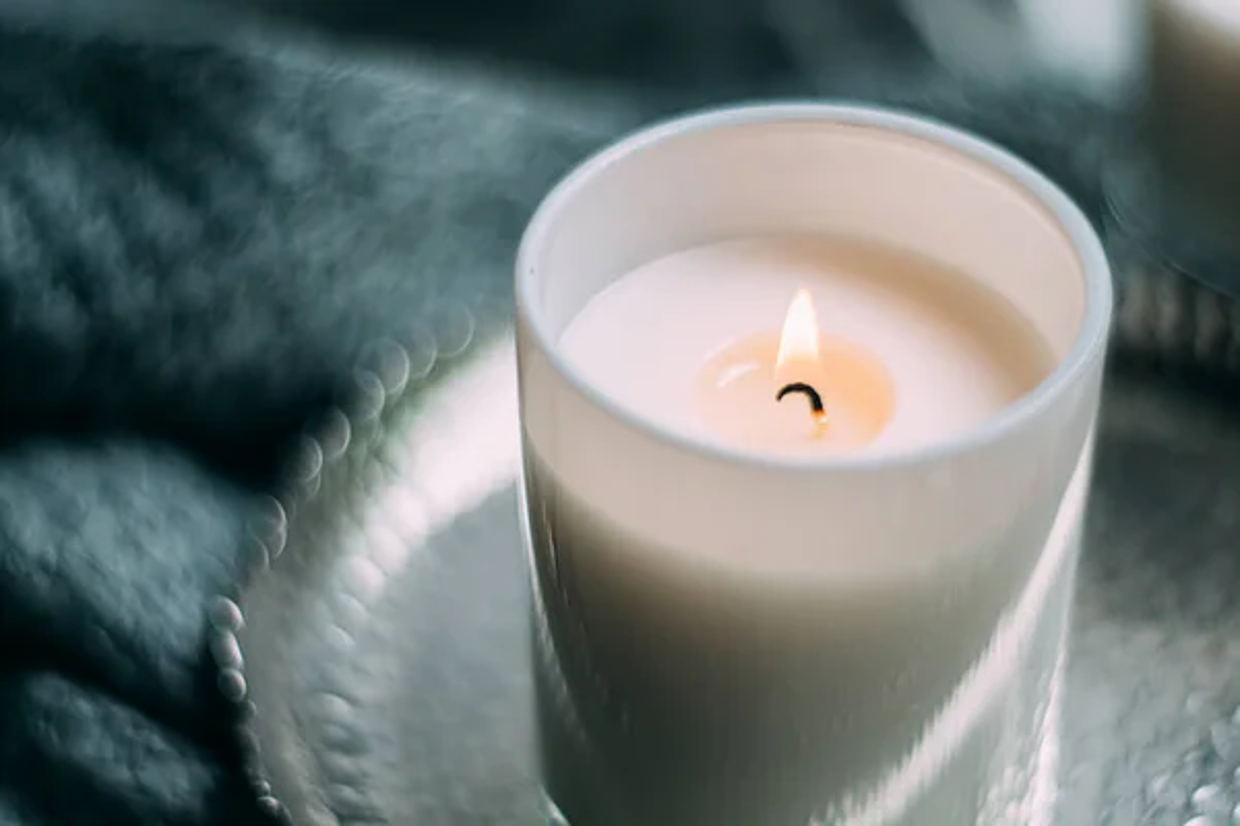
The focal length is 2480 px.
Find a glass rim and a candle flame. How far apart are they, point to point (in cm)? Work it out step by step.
Glass rim: pixel (862, 118), depth ≈ 34.1 cm
Candle flame: pixel (798, 331), depth ≈ 34.4 cm
Difference across the image ≈ 3.0 cm
Depth difference = 34.4 - 34.1 = 0.3 cm
Distance = √(difference across the image² + depth difference²) = √(3.0² + 0.3²) = 3.0 cm
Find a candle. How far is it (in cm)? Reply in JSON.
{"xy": [854, 362], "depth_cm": 35.0}
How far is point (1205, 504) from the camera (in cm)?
40.7
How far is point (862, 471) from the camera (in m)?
0.288
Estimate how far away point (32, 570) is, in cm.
42.0
